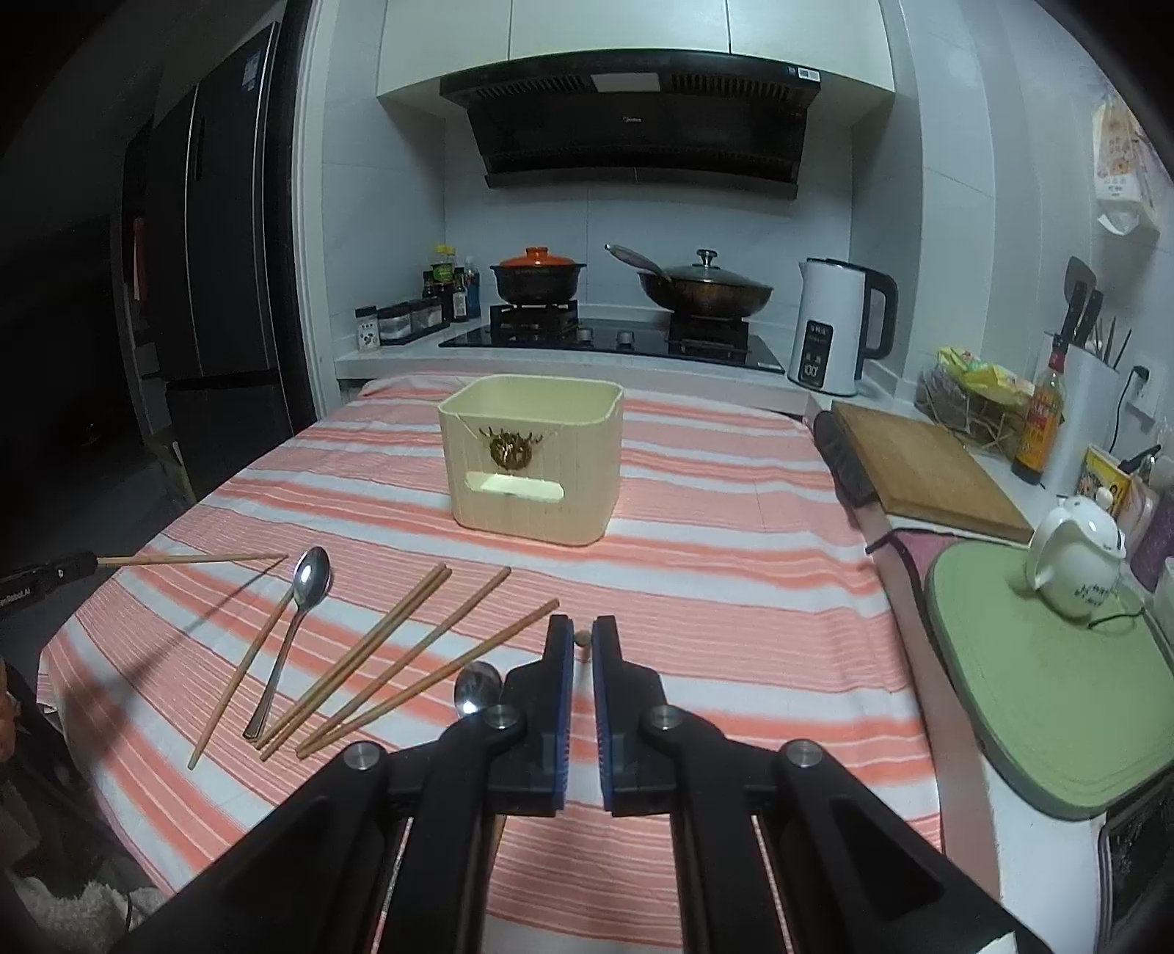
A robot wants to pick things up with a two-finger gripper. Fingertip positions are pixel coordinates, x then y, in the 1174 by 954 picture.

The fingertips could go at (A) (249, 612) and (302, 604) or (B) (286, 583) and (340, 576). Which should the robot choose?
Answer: B

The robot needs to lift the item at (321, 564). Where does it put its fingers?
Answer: [[291, 578], [336, 584]]

